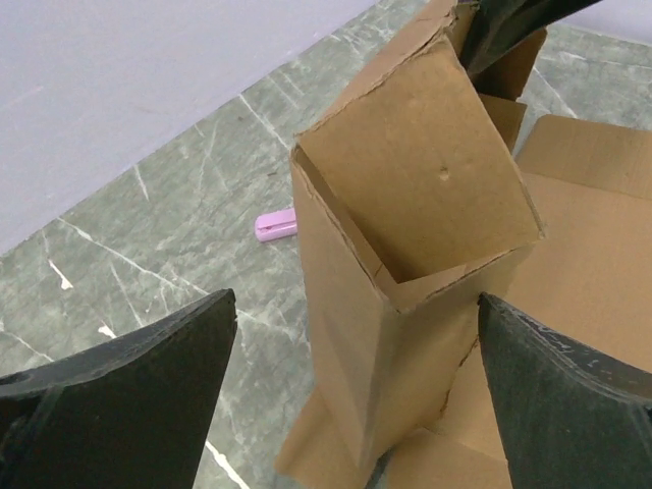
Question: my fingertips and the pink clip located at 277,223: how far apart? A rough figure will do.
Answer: 25 centimeters

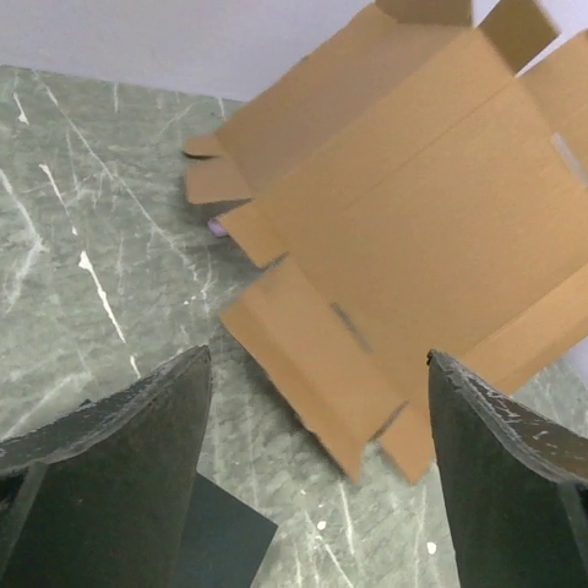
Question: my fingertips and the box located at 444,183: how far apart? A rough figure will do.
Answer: 33 centimeters

